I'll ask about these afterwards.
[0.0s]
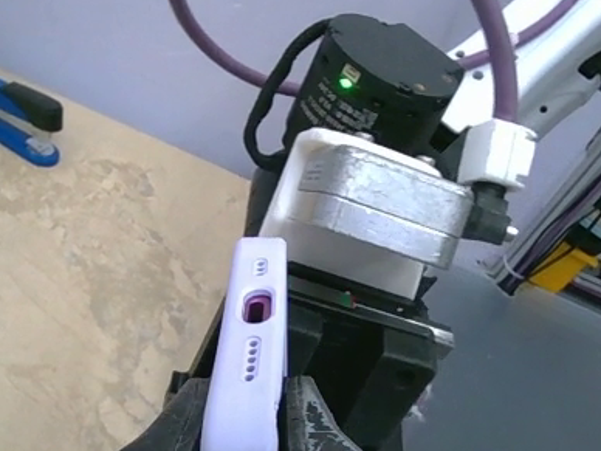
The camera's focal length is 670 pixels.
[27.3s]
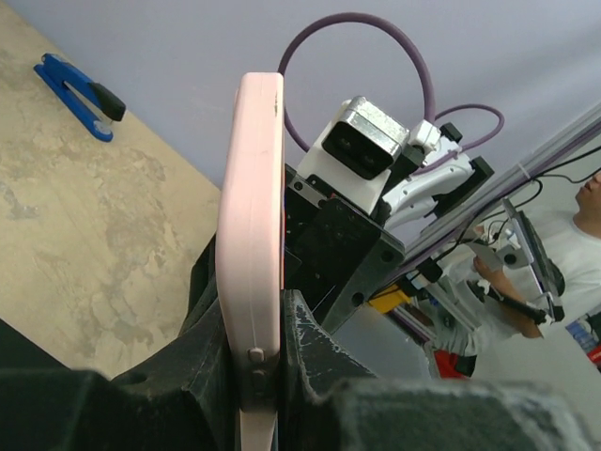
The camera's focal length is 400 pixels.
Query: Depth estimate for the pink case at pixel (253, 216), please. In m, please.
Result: 0.078 m
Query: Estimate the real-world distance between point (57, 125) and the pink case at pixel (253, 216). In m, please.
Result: 0.591 m
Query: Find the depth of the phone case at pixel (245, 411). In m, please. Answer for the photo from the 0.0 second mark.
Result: 0.103 m
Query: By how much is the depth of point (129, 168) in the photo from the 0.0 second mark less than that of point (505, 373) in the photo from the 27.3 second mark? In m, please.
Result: 2.124 m
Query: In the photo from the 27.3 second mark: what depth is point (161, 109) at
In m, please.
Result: 0.748 m
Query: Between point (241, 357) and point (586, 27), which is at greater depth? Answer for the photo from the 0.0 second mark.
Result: point (586, 27)
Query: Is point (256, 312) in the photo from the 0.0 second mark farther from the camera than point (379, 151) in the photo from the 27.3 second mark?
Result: no
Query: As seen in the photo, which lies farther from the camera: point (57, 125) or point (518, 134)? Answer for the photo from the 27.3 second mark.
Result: point (518, 134)
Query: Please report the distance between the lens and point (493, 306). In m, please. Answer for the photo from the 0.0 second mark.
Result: 0.852 m
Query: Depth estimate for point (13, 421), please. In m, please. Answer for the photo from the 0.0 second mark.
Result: 0.447 m
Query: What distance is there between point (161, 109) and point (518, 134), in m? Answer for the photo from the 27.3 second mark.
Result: 0.655 m
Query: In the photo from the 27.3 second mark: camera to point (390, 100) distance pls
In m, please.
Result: 0.718 m
